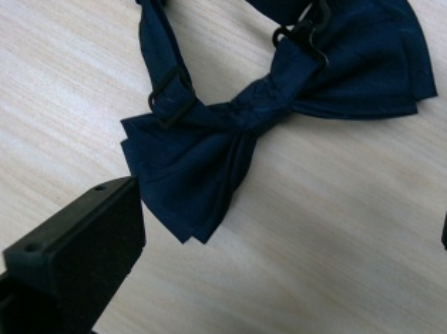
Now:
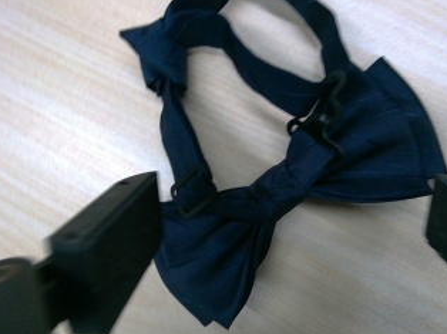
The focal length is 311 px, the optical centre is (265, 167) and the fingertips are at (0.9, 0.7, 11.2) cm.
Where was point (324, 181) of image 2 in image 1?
[309, 96]
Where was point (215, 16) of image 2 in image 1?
out of view
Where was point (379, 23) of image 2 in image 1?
out of view
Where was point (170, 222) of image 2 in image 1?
[149, 137]
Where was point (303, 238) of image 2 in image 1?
[286, 160]
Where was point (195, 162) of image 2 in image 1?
[174, 65]
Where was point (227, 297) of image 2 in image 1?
[203, 212]
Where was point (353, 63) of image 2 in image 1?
out of view
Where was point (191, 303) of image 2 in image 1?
[168, 219]
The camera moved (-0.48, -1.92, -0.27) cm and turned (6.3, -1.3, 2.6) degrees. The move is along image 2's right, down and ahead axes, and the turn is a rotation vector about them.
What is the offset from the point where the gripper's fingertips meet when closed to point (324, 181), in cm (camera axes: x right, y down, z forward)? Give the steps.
In image 1: (309, 96)
Lens distortion: small
With the camera's turn undone = (309, 96) rotated by (-6.3, 1.3, -2.6) degrees = (313, 129)
Disparity in y = 129 − 181 = -52 px
Pixels from centre = 129 − 167 = -38 px
Depth = (focal length × move down − pixels from centre × move ahead) / disparity = (311 × (-1.92) − (-38) × (-0.27)) / (-52) = (-597.12 − 10.26) / (-52) = -607.38 / (-52) = 11.7 cm
Right of the camera = (x − centre x) × depth / focal length = (324 − 265) × 11.7 / 311 = 2.2 cm
Down from the camera = (y − centre y) × depth / focal length = (181 − 167) × 11.7 / 311 = 0.5 cm
From the fingertips = (right, down, depth) − fingertips = (2.2, 0.5, 11.7) − (0.9, 0.7, 11.2) = (1.3, -0.2, 0.5) cm
Between the fingers? yes
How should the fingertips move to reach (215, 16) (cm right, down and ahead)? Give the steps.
In image 1: out of view, so can't triangulate
Estimated depth ≈ 12.5 cm
Right of the camera = (x − centre x) × depth / focal length = (215 − 265) × 12.5 / 311 = -2.0 cm
Down from the camera = (y − centre y) × depth / focal length = (16 − 167) × 12.5 / 311 = -6.1 cm
From the fingertips = (right, down, depth) − fingertips = (-2.0, -6.1, 12.5) − (0.9, 0.7, 11.2) = (-2.9, -6.8, 1.3) cm
Between the fingers? no
